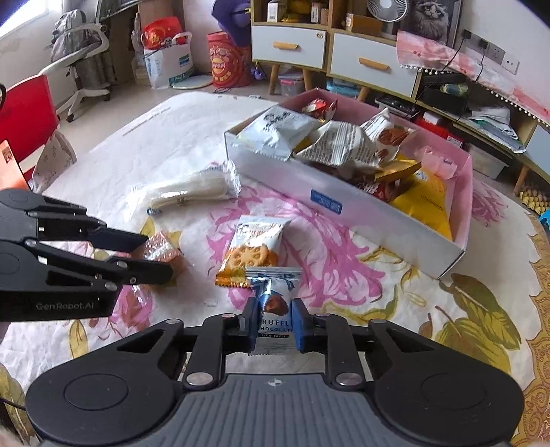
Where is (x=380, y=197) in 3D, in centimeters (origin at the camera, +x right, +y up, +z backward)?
(8.9, 4.0, -20.5)

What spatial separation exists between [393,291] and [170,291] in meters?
0.182

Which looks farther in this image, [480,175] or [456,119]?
[480,175]

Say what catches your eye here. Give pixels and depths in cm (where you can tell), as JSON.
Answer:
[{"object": "red chair", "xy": [28, 116]}, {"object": "wafer", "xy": [161, 247], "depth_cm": 18.9}, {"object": "blue-and-white truffle chocolate packet", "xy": [275, 285], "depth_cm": 14.0}]

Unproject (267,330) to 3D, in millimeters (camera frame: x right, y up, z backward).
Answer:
(-4, -45, -126)

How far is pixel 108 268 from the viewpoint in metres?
0.123

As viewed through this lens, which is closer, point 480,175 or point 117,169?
point 117,169

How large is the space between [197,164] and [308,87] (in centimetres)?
102.4

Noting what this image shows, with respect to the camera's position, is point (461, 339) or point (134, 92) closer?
point (461, 339)

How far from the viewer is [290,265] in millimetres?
205

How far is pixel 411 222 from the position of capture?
179 mm

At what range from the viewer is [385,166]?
0.202 meters

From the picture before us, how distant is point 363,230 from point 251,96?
119.5 centimetres

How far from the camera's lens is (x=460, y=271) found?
202 millimetres

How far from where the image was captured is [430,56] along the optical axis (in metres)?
0.627

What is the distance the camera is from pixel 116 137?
0.359m

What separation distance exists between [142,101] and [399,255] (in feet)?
5.566

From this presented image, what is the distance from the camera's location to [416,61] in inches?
26.48
